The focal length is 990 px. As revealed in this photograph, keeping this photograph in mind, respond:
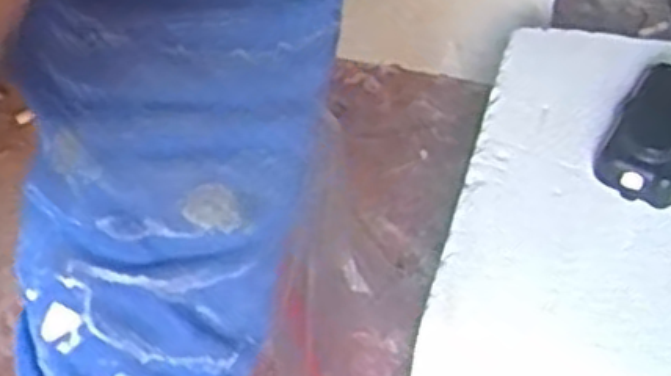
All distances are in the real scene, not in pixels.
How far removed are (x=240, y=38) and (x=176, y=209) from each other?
0.052m

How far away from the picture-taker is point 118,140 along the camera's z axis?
0.922 feet

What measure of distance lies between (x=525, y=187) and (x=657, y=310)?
101mm

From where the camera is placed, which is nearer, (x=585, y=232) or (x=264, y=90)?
(x=264, y=90)

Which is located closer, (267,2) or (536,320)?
(267,2)

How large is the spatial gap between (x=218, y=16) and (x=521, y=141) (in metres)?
0.332

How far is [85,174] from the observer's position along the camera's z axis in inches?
11.30

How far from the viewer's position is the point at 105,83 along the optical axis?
0.283 m

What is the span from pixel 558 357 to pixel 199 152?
10.54 inches

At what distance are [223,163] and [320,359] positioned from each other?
31.1cm

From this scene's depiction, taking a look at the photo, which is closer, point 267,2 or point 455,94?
point 267,2

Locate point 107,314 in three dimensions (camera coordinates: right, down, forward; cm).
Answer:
(-6.6, 3.6, 29.0)

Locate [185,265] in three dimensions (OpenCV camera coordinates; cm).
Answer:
(-4.3, 2.2, 28.7)

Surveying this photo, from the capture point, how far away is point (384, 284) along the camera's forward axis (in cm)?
61.9

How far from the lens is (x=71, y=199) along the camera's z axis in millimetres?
292

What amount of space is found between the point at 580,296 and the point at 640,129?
0.359 feet

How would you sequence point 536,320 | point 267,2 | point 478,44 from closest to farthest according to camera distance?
point 267,2 < point 536,320 < point 478,44

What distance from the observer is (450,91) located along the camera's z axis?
0.764 m

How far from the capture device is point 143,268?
0.285 m

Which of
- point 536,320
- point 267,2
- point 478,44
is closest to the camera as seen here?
point 267,2

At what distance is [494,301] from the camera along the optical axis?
49.5cm

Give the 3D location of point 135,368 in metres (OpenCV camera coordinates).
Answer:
(-0.057, 0.052, 0.287)

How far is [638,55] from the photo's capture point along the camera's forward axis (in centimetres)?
62.5
